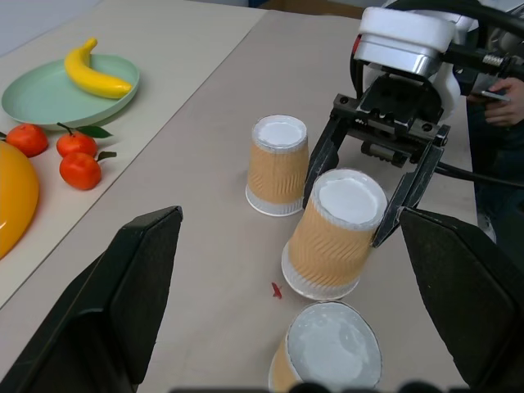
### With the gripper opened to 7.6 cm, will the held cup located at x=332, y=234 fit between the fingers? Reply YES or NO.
YES.

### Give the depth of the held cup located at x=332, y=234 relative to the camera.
21.5 cm.

